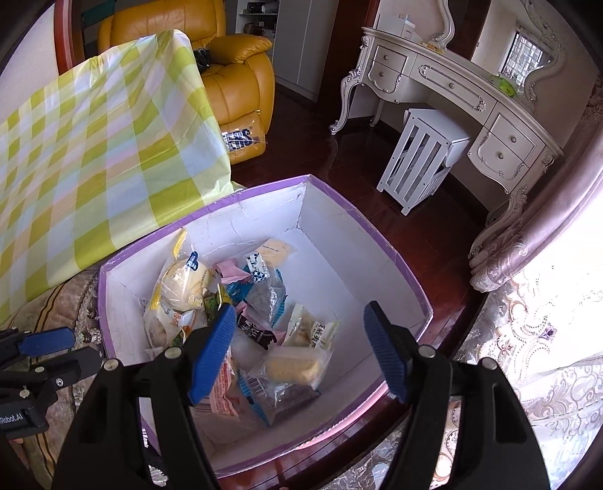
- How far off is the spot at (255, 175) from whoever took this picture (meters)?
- I'd estimate 1.13 m.
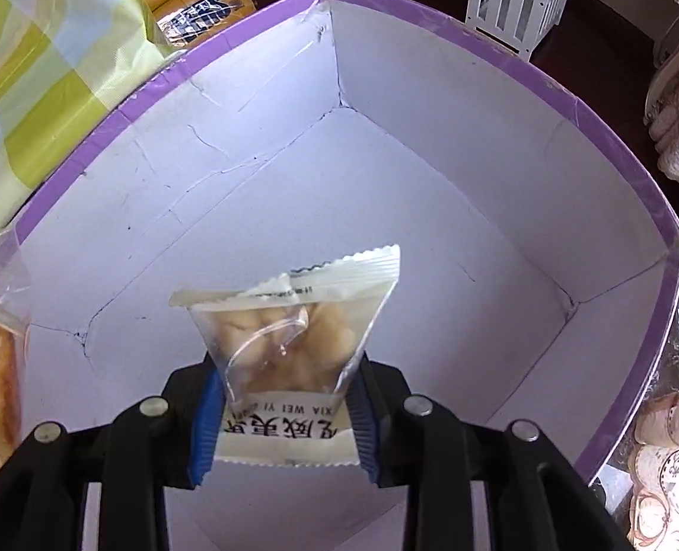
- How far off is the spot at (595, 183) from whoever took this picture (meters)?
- I'd estimate 0.15 m.
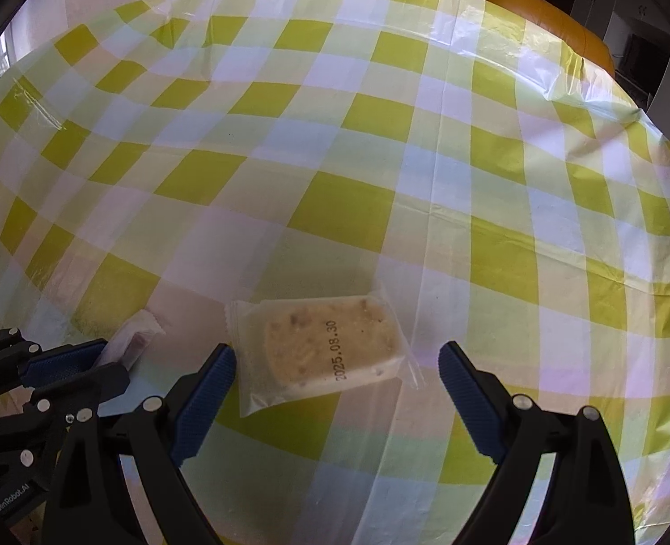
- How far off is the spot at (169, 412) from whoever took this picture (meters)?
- I'd estimate 0.07 m.
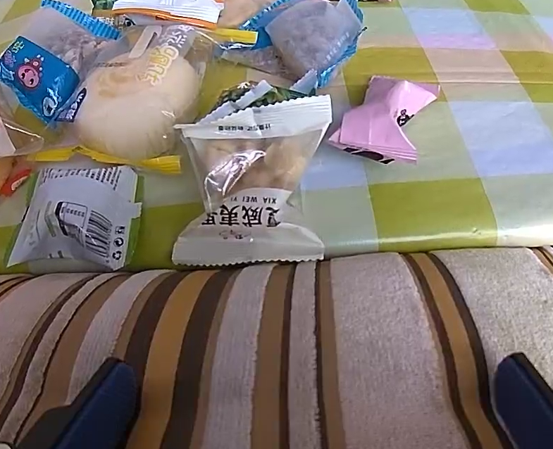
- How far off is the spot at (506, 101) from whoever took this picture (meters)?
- I'd estimate 0.22 m.
